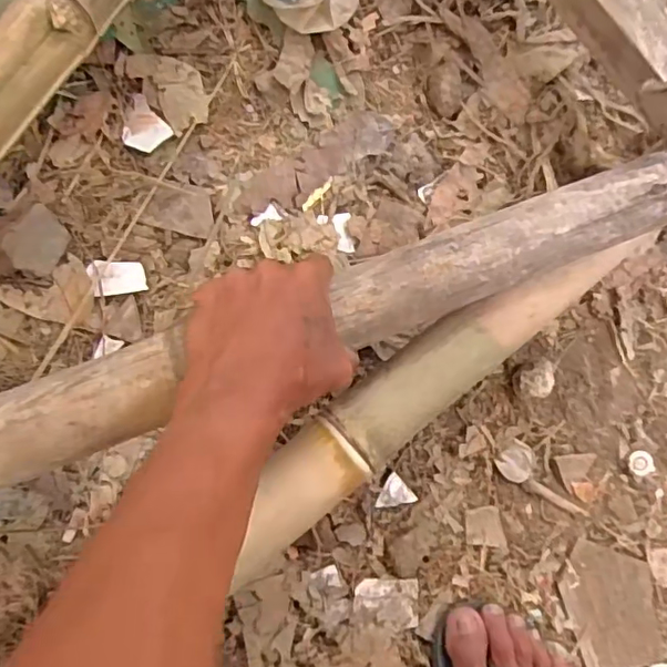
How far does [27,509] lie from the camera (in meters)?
0.49

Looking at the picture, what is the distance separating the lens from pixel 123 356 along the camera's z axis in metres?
0.41

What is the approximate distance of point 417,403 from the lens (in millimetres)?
472

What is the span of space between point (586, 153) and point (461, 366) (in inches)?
10.58

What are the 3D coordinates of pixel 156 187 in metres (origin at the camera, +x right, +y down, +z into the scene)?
(-0.156, -0.129, 0.534)

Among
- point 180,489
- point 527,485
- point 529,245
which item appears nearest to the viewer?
point 180,489

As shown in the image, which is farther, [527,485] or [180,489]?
[527,485]

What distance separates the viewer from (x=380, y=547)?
548 millimetres

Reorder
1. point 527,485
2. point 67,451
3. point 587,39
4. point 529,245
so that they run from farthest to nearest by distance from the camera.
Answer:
point 527,485, point 587,39, point 529,245, point 67,451

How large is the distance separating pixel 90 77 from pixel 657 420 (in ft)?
2.02

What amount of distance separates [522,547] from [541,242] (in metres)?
0.29

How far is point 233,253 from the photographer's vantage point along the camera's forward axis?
54.9cm

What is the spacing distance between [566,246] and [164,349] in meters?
0.31

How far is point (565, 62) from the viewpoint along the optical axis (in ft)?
1.98

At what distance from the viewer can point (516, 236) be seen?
46.7 cm

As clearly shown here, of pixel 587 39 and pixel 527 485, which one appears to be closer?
pixel 587 39

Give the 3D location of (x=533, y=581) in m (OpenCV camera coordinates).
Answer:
(0.179, 0.222, 0.581)

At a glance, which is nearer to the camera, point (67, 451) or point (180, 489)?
point (180, 489)

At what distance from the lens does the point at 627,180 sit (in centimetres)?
49.8

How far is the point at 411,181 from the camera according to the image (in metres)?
0.58

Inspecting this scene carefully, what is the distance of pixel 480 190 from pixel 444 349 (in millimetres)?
184

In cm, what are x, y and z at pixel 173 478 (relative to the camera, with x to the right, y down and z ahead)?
(-7.5, 6.7, 29.1)

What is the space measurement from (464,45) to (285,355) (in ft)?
1.28
